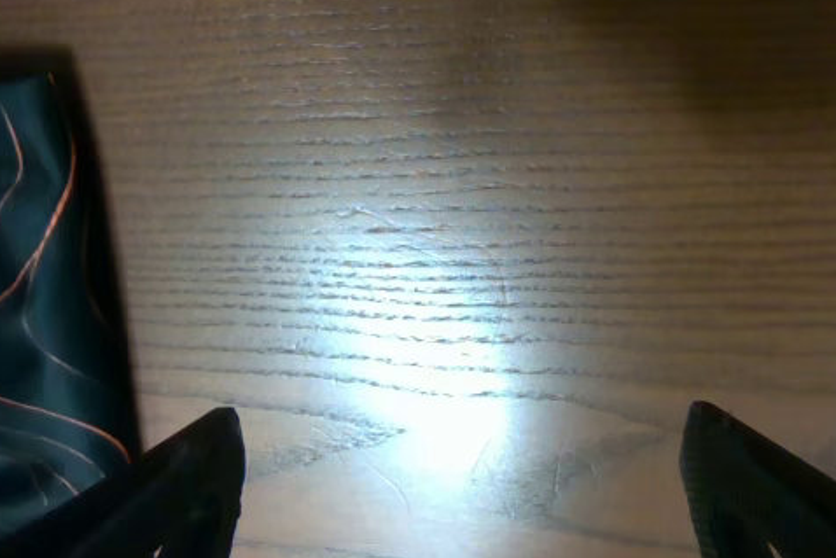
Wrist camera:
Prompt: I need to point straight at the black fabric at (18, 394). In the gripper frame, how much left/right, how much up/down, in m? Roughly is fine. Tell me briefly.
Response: It's 0.15 m to the left and 0.05 m down.

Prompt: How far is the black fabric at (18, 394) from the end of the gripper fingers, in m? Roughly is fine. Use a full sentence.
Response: Measured from the fingertips, the black fabric at (18, 394) is 0.17 m away.

